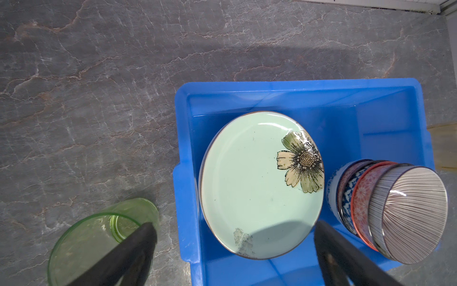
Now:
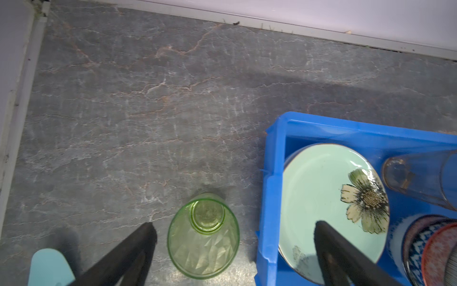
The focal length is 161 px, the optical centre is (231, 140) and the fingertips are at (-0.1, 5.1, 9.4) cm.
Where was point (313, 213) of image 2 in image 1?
[252, 188]
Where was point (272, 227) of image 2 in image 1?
[188, 223]
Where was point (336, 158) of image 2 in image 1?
[266, 126]
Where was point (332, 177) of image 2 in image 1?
[266, 147]
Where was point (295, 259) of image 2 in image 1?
[237, 243]
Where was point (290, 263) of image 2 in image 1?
[230, 249]
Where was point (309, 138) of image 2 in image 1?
[236, 111]
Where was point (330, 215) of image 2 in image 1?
[270, 186]
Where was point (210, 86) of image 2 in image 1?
[107, 69]
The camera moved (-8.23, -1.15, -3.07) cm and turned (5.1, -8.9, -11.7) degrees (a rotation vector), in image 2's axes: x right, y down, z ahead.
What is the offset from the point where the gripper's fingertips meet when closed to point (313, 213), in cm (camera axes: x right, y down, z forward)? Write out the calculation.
Match in image 1: (252, 188)
Lens distortion: small
With the camera's turn undone = (252, 188) rotated by (-5.1, 8.9, 11.7) degrees = (267, 212)
Disparity in x = 267 - 313 = -46 px
Pixels from centre = 267 - 231 = 36 px
Depth = (focal length * move right - pixels from centre * move ahead) / disparity = (161 * (-8.23) - 36 * (-3.07)) / (-46) = (-1325.03 - (-110.52)) / (-46) = -1214.51 / (-46) = 26.4 cm
Right of the camera ≈ 13.4 cm
Down from the camera ≈ 11.2 cm
Offset = (right, down, depth) - fingertips = (13.4, 11.2, 26.4) - (-0.1, 5.1, 9.4) = (13.5, 6.1, 17.0) cm
Would the fingertips close on that exact spot? no
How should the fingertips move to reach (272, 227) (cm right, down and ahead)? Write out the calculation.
Match in image 1: (188, 223)
Lens distortion: small
With the camera's turn undone = (188, 223) rotated by (-5.1, 8.9, 11.7) degrees = (195, 230)
Disparity in x = 195 - 272 = -77 px
Pixels from centre = 195 - 231 = -36 px
Depth = (focal length * move right - pixels from centre * move ahead) / disparity = (161 * (-8.23) - (-36) * (-3.07)) / (-77) = (-1325.03 - 110.52) / (-77) = -1435.55 / (-77) = 18.6 cm
Right of the camera ≈ 4.8 cm
Down from the camera ≈ 9.3 cm
Offset = (right, down, depth) - fingertips = (4.8, 9.3, 18.6) - (-0.1, 5.1, 9.4) = (4.9, 4.2, 9.2) cm
Would the fingertips close on that exact spot? no
